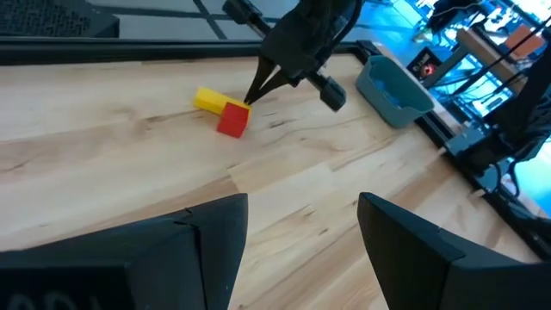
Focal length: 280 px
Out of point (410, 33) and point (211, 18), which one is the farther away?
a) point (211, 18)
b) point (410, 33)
b
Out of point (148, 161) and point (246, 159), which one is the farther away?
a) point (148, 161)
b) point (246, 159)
b
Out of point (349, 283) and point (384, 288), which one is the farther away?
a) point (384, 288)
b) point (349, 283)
b
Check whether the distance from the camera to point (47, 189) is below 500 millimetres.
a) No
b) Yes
b
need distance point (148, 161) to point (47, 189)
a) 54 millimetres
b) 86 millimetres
b
